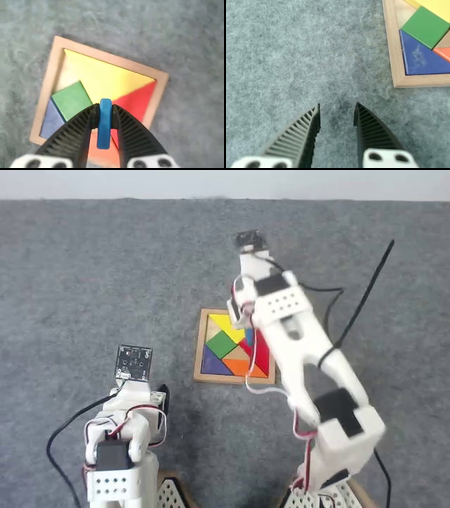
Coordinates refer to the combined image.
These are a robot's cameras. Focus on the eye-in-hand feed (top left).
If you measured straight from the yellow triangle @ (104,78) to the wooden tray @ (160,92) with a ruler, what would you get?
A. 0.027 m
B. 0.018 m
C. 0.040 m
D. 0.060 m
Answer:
D
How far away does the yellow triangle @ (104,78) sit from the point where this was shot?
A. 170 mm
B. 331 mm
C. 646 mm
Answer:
A
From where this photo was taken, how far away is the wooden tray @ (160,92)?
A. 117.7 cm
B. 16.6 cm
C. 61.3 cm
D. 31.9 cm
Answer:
B
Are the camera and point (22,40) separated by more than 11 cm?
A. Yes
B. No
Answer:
A
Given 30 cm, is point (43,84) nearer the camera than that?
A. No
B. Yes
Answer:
B
